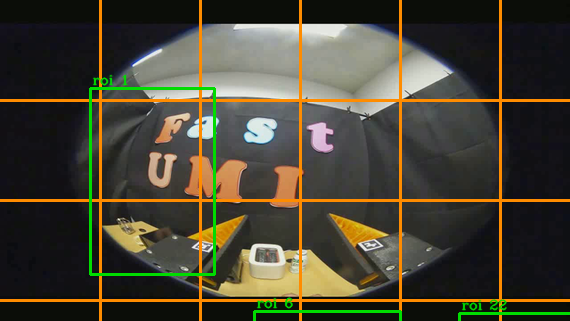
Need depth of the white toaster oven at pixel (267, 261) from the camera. 0.421 m
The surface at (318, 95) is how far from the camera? 1.750 m
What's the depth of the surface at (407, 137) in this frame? 0.676 m
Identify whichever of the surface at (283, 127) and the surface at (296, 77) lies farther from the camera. The surface at (296, 77)
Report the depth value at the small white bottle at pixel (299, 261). 0.479 m
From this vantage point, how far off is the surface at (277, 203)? 0.783 m
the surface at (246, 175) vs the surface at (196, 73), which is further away The surface at (196, 73)
